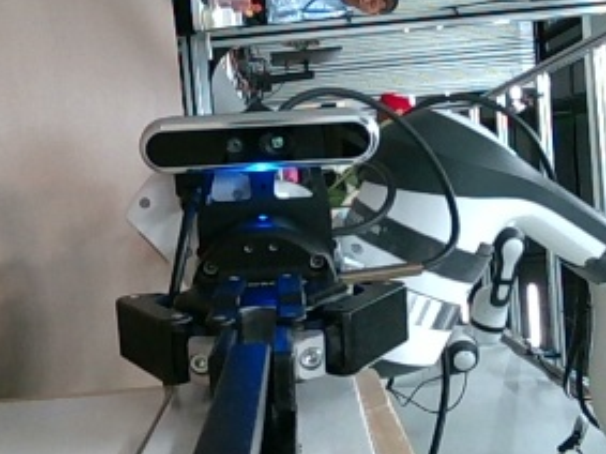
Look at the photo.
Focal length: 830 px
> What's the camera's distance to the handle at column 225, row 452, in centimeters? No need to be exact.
approximately 17 centimeters
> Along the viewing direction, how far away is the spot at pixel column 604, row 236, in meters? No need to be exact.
approximately 0.58 meters
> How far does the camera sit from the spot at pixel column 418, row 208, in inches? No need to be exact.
approximately 22 inches
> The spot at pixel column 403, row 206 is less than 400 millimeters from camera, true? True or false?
false
